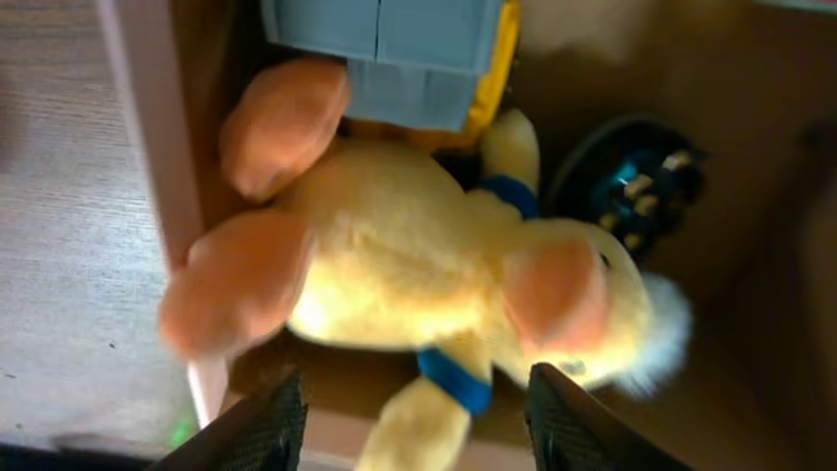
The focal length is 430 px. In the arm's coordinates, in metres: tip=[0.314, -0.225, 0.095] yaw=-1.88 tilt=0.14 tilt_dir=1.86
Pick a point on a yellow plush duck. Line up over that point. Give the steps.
Yellow plush duck: pixel (387, 262)
Spot straight below the gripper: (425, 327)
Gap right in the image ~ -0.009 m
Gap up in the image ~ 0.019 m
Image right, in the arm's axes = (cos(yaw), sin(yaw)) = (cos(-1.88), sin(-1.88)) = (-0.304, -0.953)
Image up, in the arm's axes = (-sin(yaw), cos(yaw)) = (0.953, -0.304)
Move = gap right * image right + gap up * image up = -0.009 * (-0.304, -0.953) + 0.019 * (0.953, -0.304) = (0.021, 0.003) m
Target = tip + move = (0.314, -0.225) + (0.021, 0.003) = (0.335, -0.222) m
Length of the move = sqrt(0.021**2 + 0.003**2) = 0.021 m
Lined up before the move (within 0.02 m)? 0.021 >= 0.02, so no
